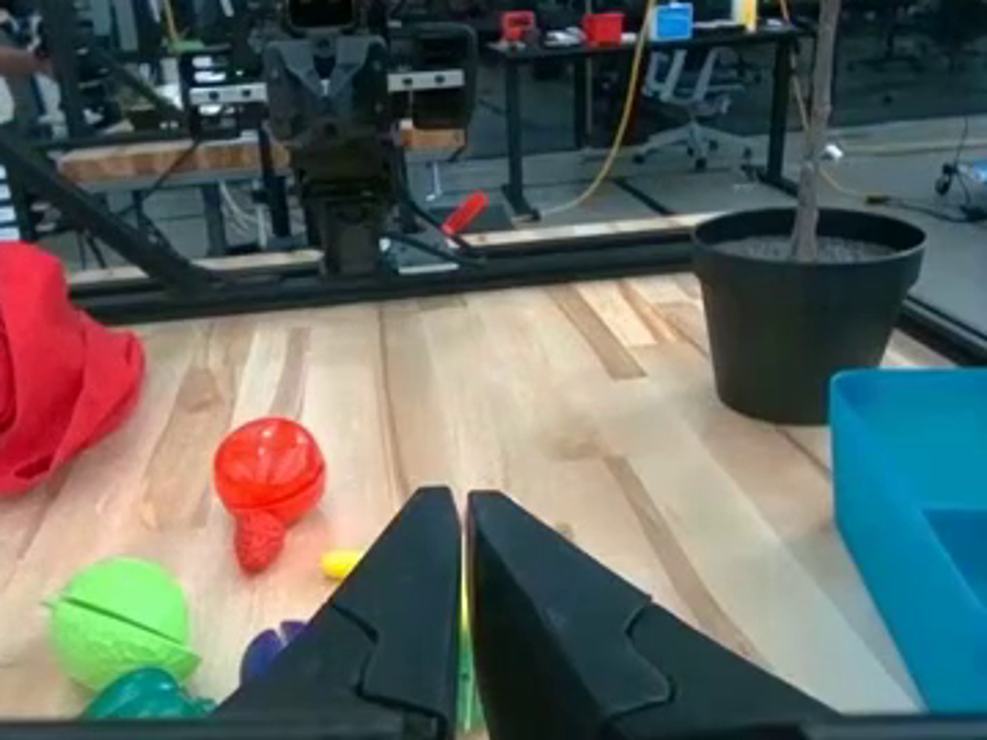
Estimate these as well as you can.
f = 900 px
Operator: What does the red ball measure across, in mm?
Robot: Roughly 53 mm.
